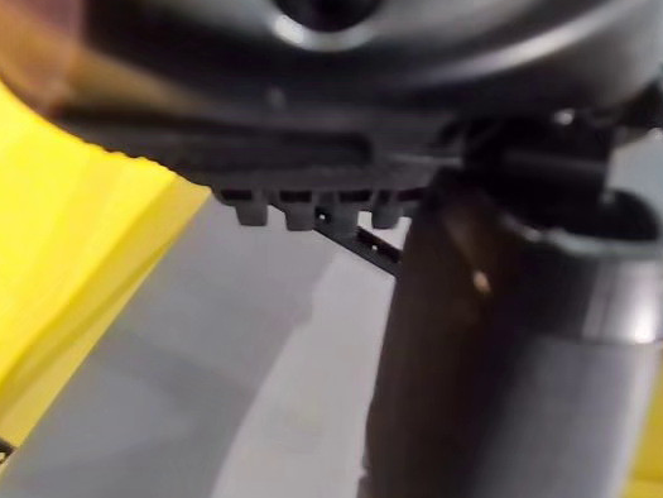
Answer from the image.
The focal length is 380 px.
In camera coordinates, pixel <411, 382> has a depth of 63 millimeters.
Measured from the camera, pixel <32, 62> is 48 millimeters away.
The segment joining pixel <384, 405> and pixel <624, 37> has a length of 64 millimeters.
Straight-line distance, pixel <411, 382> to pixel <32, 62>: 70 millimeters.
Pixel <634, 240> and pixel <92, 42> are 70 millimeters apart.
